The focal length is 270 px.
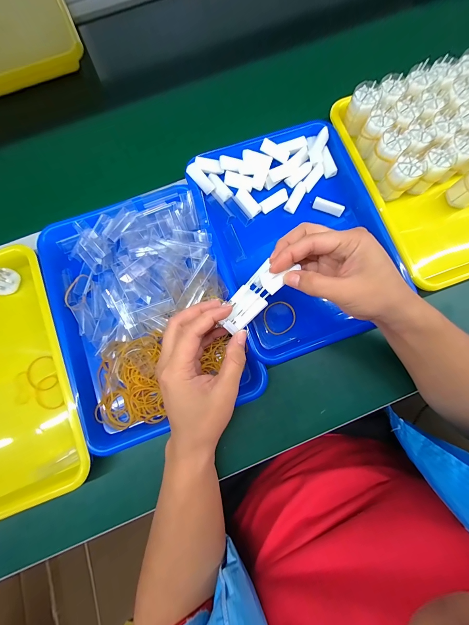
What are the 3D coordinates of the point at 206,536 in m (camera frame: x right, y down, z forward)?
(-0.033, 0.261, 0.309)

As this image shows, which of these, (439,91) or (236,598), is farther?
(439,91)

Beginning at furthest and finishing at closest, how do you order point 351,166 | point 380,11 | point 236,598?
point 380,11 > point 351,166 > point 236,598

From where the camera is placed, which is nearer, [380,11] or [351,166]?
[351,166]

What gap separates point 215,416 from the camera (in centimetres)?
27.3

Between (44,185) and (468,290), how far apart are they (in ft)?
3.238

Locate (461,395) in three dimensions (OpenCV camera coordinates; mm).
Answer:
(258, 95, 301)

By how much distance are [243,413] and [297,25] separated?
1.507 meters

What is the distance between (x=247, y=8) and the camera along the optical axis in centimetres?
108.9

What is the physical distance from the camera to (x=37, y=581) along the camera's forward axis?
2.257 ft

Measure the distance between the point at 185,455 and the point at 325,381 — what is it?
22.5 centimetres

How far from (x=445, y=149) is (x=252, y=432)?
47.8 centimetres

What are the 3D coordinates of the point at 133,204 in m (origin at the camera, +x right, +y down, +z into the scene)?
(-0.148, -0.158, 0.388)

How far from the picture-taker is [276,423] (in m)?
0.386

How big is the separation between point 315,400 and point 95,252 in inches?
15.09

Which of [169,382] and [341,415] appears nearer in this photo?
[169,382]

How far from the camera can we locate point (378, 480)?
0.321 meters

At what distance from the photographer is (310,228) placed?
11.63 inches

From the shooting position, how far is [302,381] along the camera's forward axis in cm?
40.0

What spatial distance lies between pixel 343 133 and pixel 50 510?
27.31 inches

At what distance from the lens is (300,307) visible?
1.274ft

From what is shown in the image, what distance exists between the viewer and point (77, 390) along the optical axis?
34.7cm

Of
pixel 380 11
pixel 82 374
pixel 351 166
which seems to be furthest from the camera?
pixel 380 11
